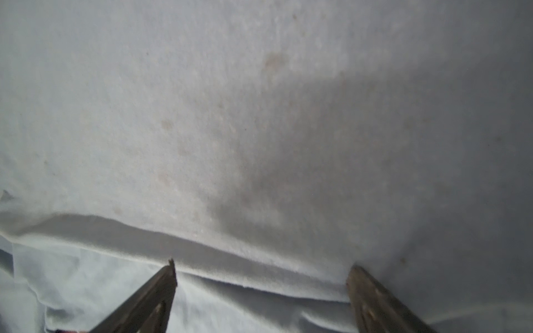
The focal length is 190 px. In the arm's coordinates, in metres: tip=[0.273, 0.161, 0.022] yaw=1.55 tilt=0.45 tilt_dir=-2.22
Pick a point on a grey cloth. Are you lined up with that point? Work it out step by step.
Grey cloth: at (273, 142)
Spot straight below the gripper: (268, 253)
Gap right in the image ≈ 0.002 m
Gap up in the image ≈ 0.060 m
Image right, in the arm's axes = (cos(yaw), sin(yaw)) = (cos(1.55), sin(1.55)) = (0.021, 1.000)
Image up, in the arm's axes = (-sin(yaw), cos(yaw)) = (-1.000, 0.021)
Move = gap right · image right + gap up · image up = 0.002 · (0.021, 1.000) + 0.060 · (-1.000, 0.021) = (-0.060, 0.003) m
Target = tip + move = (0.273, 0.161) + (-0.060, 0.003) = (0.213, 0.164) m
Length of the move = √((-0.060)² + 0.003²) = 0.060 m
Lined up (within 0.02 m)? 0.060 ≥ 0.02, so no
